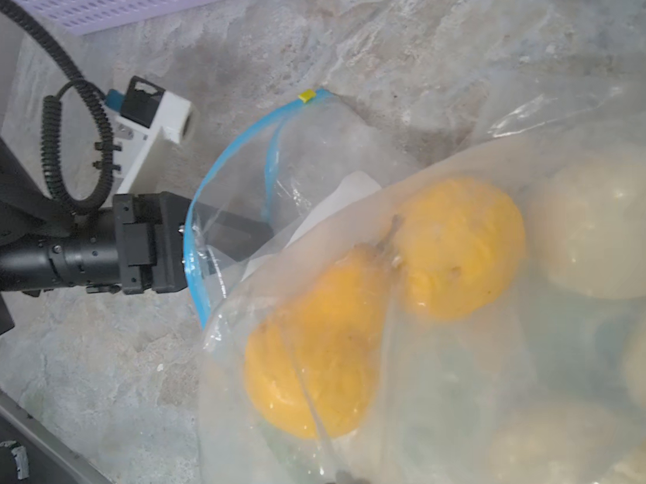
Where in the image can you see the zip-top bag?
[454, 376]

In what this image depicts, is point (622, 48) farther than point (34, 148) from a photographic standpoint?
No

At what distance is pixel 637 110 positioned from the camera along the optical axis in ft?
0.780

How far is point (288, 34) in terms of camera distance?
38.2 cm

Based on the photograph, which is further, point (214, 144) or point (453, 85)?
point (214, 144)

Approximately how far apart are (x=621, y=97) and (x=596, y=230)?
0.348 feet

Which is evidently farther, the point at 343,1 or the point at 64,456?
the point at 64,456

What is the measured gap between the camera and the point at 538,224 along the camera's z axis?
206mm

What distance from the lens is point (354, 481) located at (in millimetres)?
86

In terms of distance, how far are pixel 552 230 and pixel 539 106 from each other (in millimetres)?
106

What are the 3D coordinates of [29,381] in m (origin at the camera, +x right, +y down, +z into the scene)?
(-0.369, 0.165, 0.506)

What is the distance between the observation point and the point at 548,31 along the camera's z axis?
0.896ft

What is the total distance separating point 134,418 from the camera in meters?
0.410

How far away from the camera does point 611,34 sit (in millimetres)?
254

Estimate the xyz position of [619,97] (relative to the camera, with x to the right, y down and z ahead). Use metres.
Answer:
(0.187, -0.084, 0.245)

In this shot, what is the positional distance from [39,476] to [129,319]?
0.688 ft

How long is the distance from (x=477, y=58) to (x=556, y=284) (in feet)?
0.579

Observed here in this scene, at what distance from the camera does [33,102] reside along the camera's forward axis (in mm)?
580
